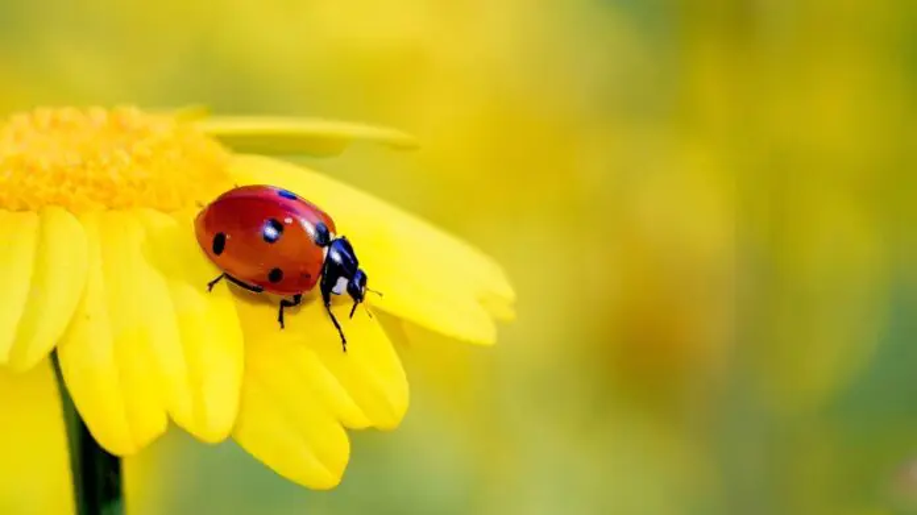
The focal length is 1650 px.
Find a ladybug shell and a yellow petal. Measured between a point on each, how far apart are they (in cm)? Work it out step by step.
Ladybug shell: at (264, 237), depth: about 6.6 cm
Yellow petal: at (401, 253), depth: about 7.1 cm
Difference across the image: about 0.5 cm
Depth difference = 7.1 - 6.6 = 0.5 cm
Distance = sqrt(difference across the image^2 + depth difference^2) = sqrt(0.5^2 + 0.5^2) = 0.7 cm
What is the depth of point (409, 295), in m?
0.067
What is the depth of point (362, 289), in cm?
6.7
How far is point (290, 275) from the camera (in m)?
0.067
